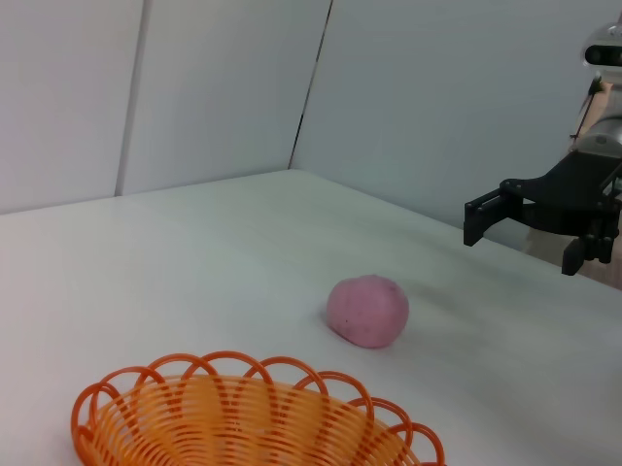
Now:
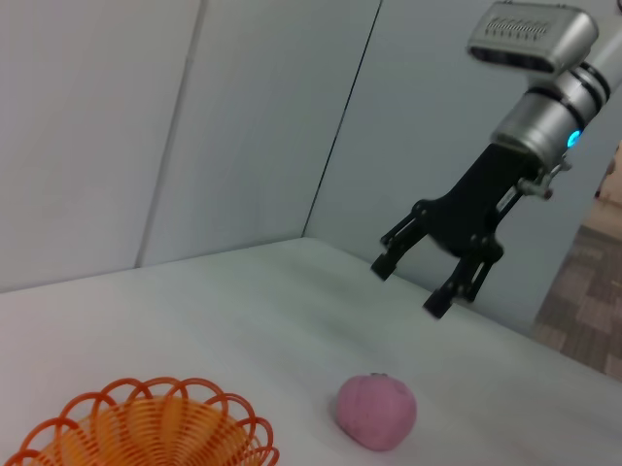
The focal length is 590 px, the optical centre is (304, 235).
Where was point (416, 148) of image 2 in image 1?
[400, 65]
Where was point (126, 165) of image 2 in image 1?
[95, 83]
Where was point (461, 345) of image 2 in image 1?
[454, 259]
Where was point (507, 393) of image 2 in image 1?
[502, 299]
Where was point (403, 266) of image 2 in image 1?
[394, 191]
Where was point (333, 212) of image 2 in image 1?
[320, 141]
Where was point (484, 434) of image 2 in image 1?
[479, 334]
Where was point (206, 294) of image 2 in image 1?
[191, 219]
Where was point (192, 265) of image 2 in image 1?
[176, 194]
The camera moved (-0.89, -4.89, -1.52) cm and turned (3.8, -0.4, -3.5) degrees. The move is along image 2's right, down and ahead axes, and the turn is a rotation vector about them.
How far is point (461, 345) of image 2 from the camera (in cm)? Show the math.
In image 1: (454, 259)
Lens distortion: small
With the camera's turn undone = (454, 259) rotated by (-3.8, 0.4, 3.5) degrees = (456, 308)
Parallax in y = 308 - 345 = -37 px
Pixels from centre = 308 - 235 = 73 px
Depth = (focal length · move down - pixels from centre · move ahead) / parallax = (590 · (-4.89) - 73 · (-1.52)) / (-37) = (-2885.1 - (-110.96)) / (-37) = -2774.14 / (-37) = 75.0 cm
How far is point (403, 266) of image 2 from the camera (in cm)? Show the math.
In image 1: (394, 191)
Lens distortion: small
With the camera's turn undone = (394, 191) rotated by (-3.8, 0.4, 3.5) degrees = (399, 236)
Parallax in y = 236 - 266 = -30 px
Pixels from centre = 236 - 235 = 1 px
Depth = (focal length · move down - pixels from centre · move ahead) / parallax = (590 · (-4.89) - 1 · (-1.52)) / (-30) = (-2885.1 - (-1.52)) / (-30) = -2883.58 / (-30) = 96.1 cm
